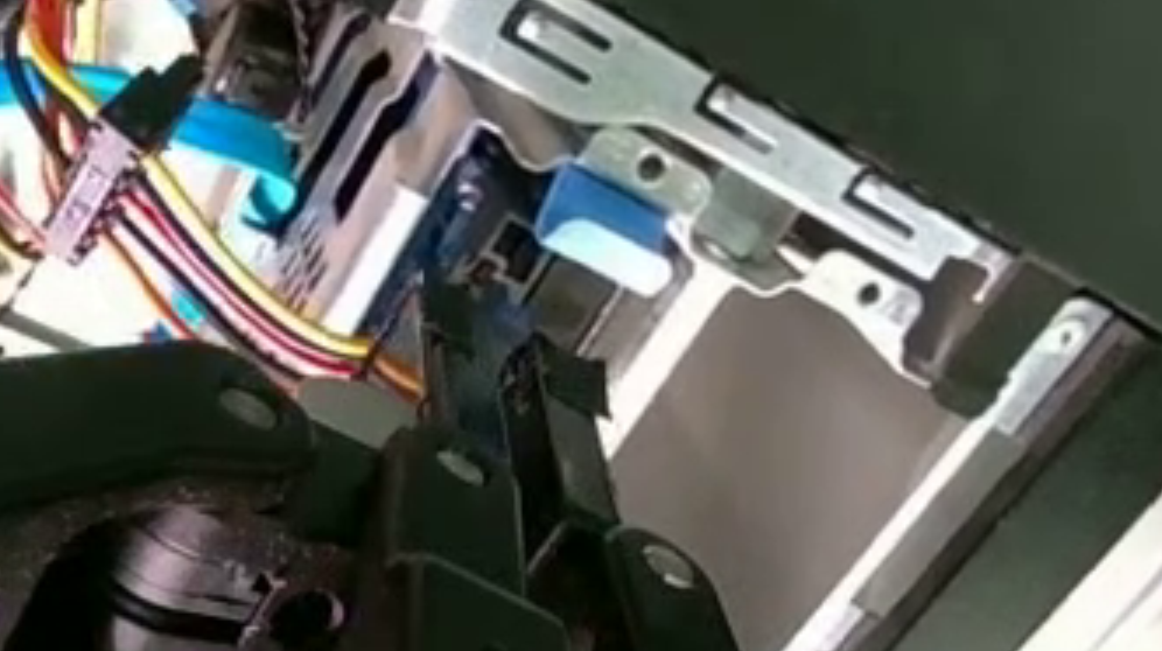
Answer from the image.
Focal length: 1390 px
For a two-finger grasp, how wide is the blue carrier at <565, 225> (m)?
The true width of the blue carrier at <565, 225> is 0.011m.
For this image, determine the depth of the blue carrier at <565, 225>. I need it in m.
The z-distance from the camera to the blue carrier at <565, 225> is 0.167m.
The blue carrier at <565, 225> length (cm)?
The true length of the blue carrier at <565, 225>, not its pixel size, is 1.8cm.
